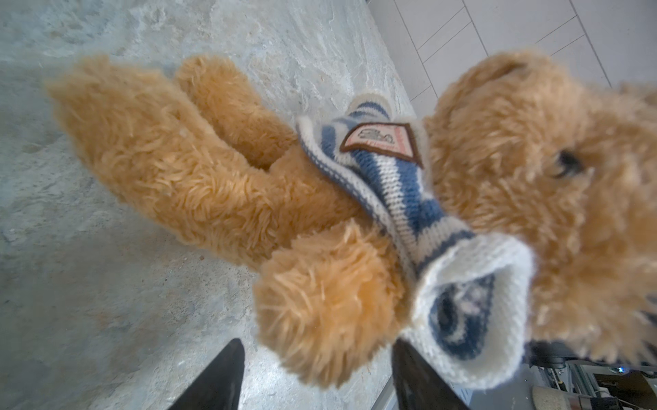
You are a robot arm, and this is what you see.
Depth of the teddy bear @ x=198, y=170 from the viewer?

11.4 cm

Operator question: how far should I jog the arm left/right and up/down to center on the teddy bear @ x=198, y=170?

left by 5.7 cm, up by 5.6 cm

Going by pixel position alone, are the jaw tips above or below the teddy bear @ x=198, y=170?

below

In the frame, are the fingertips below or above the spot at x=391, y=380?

above

